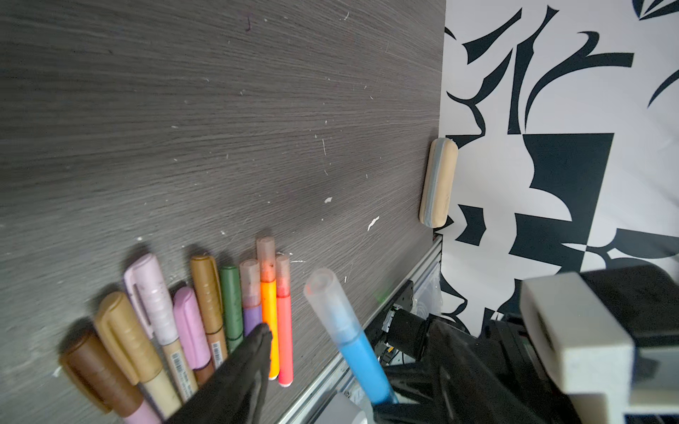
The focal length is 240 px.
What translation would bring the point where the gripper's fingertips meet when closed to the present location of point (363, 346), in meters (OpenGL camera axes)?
(0.009, -0.019, -0.029)

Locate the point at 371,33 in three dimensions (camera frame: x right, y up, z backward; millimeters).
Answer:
(30, 201, -300)

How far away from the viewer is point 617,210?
44.6cm

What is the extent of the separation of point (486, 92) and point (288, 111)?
0.500 metres

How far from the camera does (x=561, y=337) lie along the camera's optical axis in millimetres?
84

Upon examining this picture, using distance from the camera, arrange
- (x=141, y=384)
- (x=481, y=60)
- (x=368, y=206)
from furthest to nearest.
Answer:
(x=481, y=60) → (x=368, y=206) → (x=141, y=384)

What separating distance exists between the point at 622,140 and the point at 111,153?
0.689 metres

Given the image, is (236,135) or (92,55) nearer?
(92,55)

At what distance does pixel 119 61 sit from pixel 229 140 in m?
0.068

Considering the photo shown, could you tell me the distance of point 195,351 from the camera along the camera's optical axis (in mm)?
170

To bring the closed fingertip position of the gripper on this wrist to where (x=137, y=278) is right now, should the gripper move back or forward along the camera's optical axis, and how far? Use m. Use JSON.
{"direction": "forward", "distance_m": 0.046}

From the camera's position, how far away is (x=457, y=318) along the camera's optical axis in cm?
70.0

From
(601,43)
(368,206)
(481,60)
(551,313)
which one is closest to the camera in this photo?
(551,313)

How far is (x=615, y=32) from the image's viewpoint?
39.8 cm

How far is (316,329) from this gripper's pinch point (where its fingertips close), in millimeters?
227

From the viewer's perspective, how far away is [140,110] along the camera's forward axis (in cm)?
13.9

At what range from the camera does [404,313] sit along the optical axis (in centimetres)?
41.8

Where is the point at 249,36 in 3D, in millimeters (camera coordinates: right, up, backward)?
(-76, 120, -183)

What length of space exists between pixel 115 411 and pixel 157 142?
0.500 ft

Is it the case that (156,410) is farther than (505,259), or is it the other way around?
(505,259)

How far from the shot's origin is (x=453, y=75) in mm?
559

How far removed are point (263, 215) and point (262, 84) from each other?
4.07 inches

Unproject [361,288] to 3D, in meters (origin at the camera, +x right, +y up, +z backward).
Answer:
(0.022, -0.125, -0.368)

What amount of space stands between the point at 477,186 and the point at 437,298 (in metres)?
0.308

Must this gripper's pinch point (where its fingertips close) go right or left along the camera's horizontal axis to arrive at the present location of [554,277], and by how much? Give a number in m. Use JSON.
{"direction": "right", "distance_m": 0.088}

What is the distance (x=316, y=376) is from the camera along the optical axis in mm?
308

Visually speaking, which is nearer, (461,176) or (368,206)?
(368,206)
